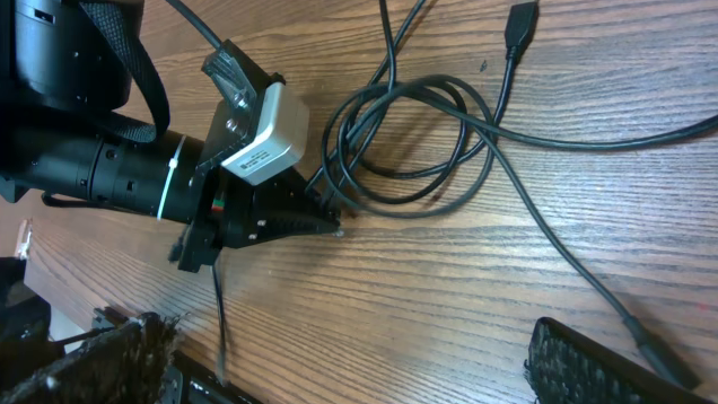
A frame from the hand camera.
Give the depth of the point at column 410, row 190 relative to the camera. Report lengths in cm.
27.5 centimeters

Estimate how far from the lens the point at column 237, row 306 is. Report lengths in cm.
37.5 centimeters

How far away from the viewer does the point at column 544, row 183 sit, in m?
0.225 meters

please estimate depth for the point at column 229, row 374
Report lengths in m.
0.375 meters

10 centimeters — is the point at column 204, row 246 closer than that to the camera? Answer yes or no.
no

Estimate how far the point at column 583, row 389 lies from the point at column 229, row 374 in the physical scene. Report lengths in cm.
37.7 centimeters

